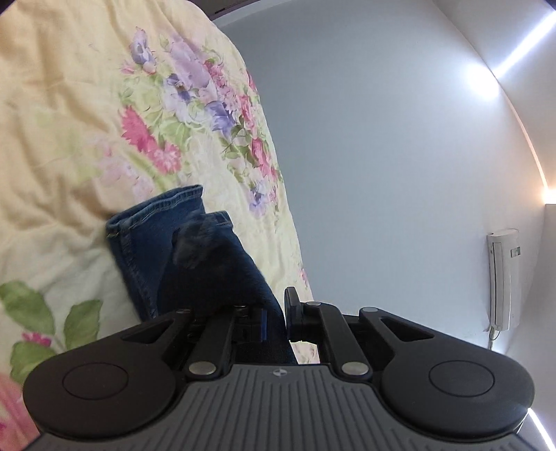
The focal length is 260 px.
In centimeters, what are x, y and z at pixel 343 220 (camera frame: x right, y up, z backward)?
(47.1, 7.1, -185.6)

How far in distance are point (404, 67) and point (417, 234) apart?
1345mm

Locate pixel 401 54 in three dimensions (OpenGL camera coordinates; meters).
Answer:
(1.009, 1.440, -1.580)

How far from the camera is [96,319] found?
0.167 meters

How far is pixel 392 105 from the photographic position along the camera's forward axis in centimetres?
166.7

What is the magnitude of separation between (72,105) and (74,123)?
0.066 feet

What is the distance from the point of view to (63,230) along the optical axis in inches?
5.97

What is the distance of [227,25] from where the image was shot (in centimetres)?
188.9

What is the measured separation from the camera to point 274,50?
1834mm

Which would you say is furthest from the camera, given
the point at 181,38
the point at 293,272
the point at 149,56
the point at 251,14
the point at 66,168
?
the point at 251,14

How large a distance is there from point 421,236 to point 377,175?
1.850 ft

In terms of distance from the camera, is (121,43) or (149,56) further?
(149,56)

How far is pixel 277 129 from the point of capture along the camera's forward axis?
1906 millimetres

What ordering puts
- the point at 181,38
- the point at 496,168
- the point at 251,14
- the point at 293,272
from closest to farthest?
the point at 181,38, the point at 293,272, the point at 496,168, the point at 251,14

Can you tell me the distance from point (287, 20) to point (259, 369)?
257.7 centimetres

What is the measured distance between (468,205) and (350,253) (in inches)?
40.76

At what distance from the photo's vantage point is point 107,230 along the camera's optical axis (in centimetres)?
19.1

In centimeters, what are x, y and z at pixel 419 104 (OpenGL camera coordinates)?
(108.4, 97.2, -161.2)

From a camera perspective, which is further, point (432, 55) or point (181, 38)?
point (432, 55)

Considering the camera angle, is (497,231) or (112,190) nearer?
(112,190)

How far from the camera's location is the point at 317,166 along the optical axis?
6.115ft

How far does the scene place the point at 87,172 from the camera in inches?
6.73

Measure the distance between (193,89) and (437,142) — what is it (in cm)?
188.0
